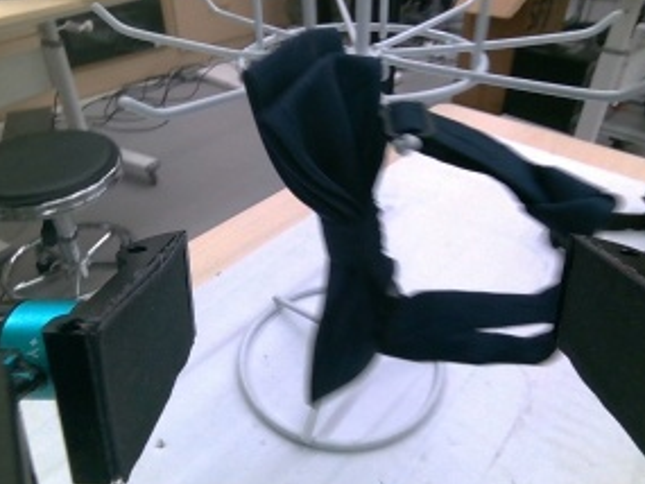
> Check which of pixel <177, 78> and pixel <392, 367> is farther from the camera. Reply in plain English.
Pixel <177, 78> is the more distant one.
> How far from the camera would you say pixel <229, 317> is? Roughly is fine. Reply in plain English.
About 0.4m.
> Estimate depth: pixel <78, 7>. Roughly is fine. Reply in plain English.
1.3m or so.
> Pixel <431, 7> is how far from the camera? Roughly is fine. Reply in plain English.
It's about 3.2m away.
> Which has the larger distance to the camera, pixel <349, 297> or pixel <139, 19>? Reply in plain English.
Pixel <139, 19>, it's more distant.
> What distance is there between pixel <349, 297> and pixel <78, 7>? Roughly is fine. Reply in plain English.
approx 1.4m
